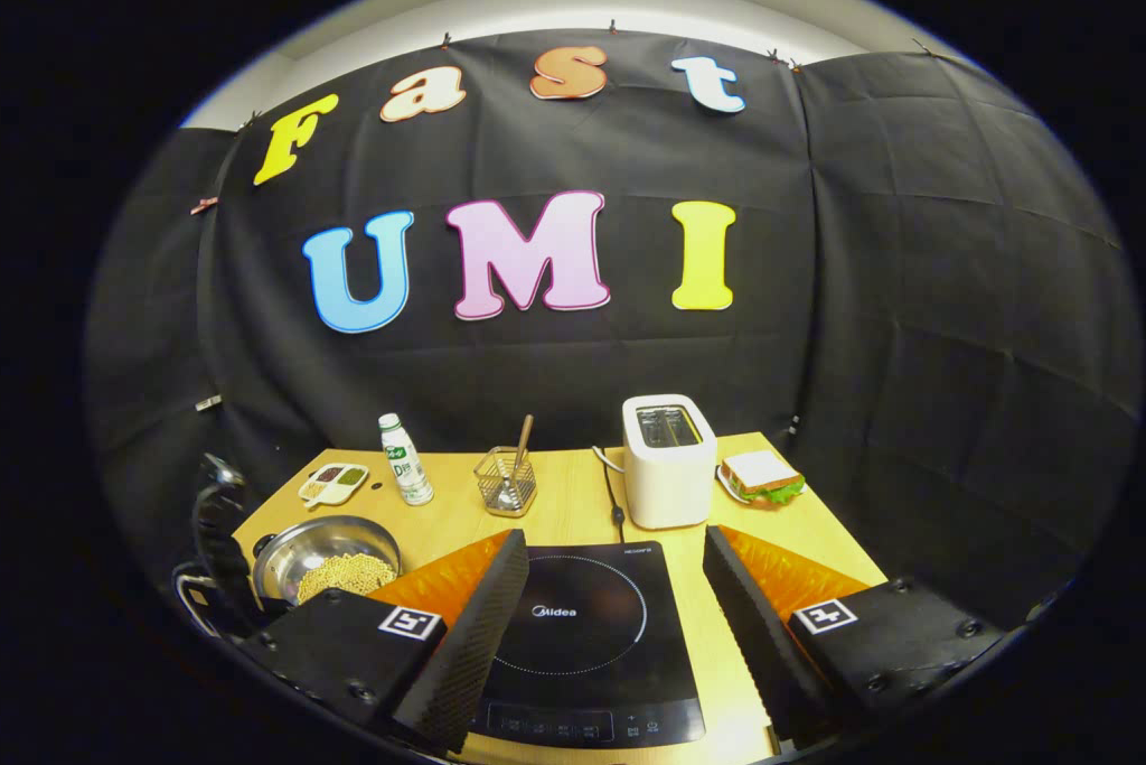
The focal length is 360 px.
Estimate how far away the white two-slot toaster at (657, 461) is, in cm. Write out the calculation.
Real span: about 13.1 cm
Edge pixels: (624, 462), (716, 460)
Apparent span = sqrt((716 - 624)^2 + (462 - 460)^2) = 92 px
Depth = focal length * real span / apparent span = 360 * 13.1 / 92 = 51.3 cm
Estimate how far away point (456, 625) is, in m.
0.067
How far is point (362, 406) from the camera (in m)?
0.812
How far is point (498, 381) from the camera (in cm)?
87.9
